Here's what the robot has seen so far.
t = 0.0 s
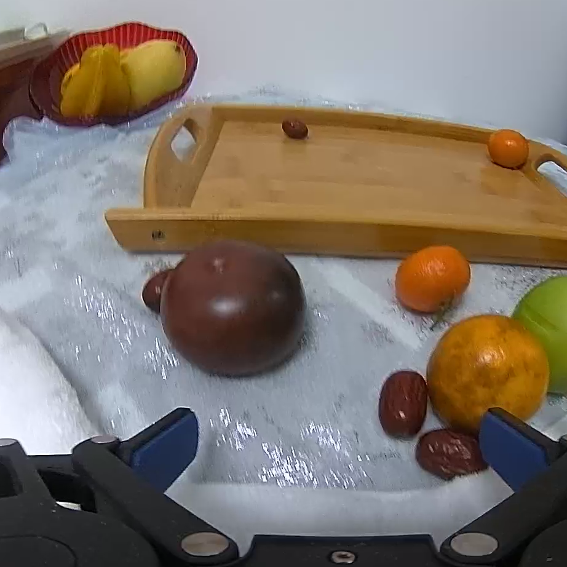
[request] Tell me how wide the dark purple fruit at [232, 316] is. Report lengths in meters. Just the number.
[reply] 0.065
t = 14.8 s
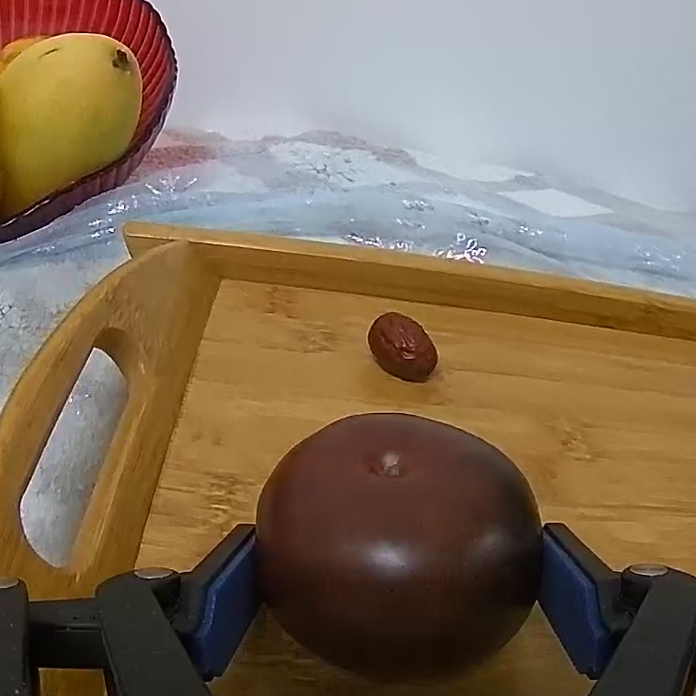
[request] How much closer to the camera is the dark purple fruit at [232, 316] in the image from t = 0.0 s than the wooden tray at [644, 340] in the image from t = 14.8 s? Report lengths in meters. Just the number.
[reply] 0.120
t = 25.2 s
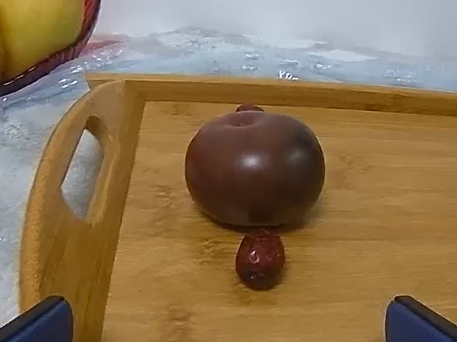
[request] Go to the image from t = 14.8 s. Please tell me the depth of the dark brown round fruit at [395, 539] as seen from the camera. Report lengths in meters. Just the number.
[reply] 0.124
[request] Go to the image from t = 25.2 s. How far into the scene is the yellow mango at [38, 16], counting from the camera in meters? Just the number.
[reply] 0.369
